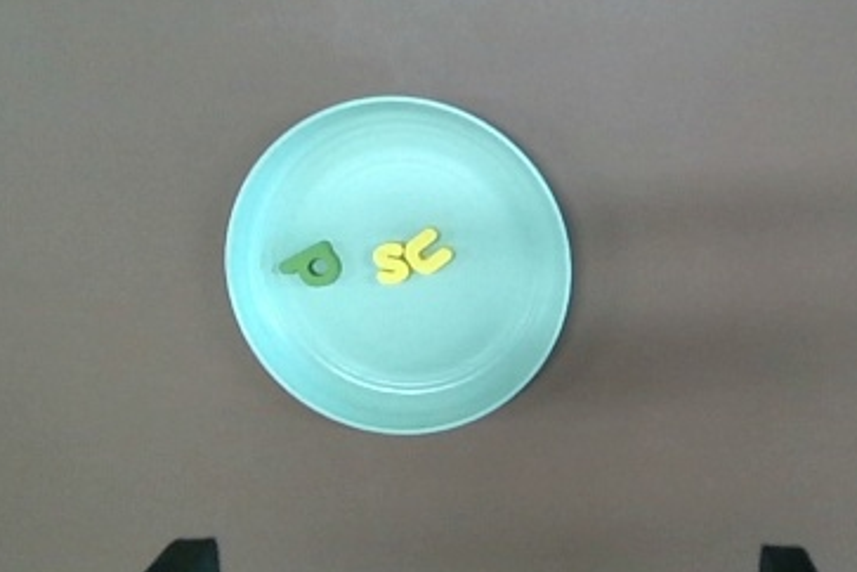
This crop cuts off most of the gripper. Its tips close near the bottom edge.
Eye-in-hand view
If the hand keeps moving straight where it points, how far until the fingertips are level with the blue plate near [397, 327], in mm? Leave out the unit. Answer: 385
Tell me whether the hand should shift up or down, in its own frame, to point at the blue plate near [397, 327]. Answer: down
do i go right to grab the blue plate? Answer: No.
